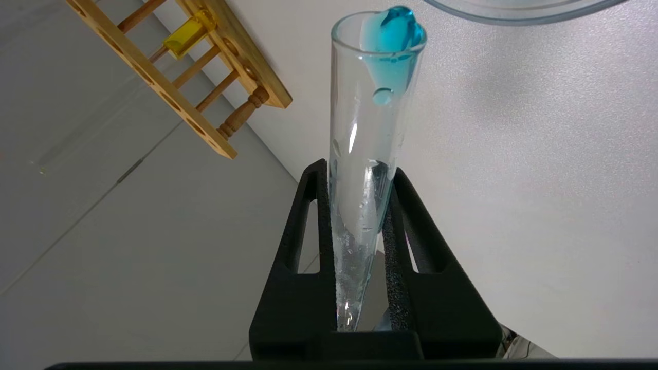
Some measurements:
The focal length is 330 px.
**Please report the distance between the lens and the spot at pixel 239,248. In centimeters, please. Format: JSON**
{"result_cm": 62.8}

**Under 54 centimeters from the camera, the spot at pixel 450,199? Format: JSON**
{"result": true}

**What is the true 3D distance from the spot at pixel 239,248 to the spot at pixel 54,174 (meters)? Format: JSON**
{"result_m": 0.310}

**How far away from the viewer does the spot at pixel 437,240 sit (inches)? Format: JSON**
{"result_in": 3.6}

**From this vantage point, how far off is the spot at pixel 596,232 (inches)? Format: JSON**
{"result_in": 7.3}

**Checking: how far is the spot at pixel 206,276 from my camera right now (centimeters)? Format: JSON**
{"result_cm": 59.9}

